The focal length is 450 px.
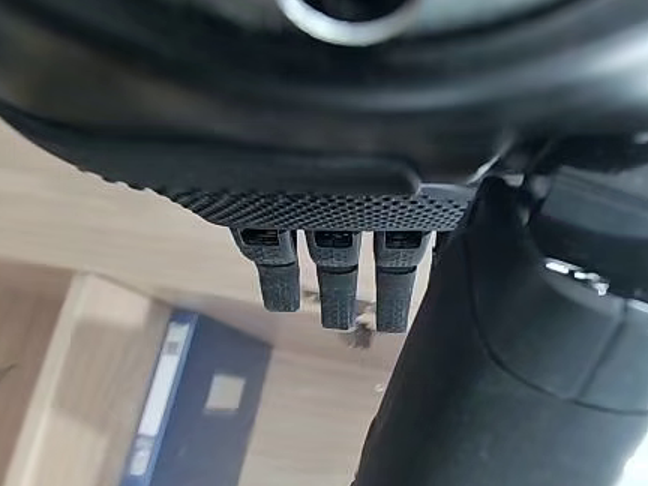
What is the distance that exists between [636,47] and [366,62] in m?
0.026

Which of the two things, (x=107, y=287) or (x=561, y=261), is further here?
(x=107, y=287)

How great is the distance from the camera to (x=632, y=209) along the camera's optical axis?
0.050 m

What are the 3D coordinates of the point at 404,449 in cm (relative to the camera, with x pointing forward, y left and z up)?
(6.5, -1.2, -3.1)

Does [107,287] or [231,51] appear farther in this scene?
[107,287]

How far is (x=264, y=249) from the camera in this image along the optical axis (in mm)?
142

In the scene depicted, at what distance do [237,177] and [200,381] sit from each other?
45.7 cm

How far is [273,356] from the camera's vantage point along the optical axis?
2.117 ft

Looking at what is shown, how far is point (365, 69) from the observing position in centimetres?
5.0

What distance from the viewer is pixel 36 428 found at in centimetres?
36.0

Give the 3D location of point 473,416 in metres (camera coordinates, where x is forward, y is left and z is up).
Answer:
(0.056, -0.020, -0.023)

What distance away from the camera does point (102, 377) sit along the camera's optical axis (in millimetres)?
414

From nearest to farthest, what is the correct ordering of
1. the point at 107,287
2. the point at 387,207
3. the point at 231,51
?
the point at 231,51, the point at 387,207, the point at 107,287

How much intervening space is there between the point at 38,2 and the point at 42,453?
0.412m

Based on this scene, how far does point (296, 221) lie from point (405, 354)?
0.040 metres

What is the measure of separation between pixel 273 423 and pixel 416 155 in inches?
24.69

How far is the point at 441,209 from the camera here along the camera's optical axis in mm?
85

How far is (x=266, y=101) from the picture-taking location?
5.3 cm

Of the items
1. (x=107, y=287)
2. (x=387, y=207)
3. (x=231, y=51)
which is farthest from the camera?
(x=107, y=287)

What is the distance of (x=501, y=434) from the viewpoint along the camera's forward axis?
55 millimetres

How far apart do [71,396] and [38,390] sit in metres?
0.024

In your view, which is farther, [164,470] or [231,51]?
[164,470]

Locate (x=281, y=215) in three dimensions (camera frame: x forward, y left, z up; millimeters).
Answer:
(95, 8, 5)
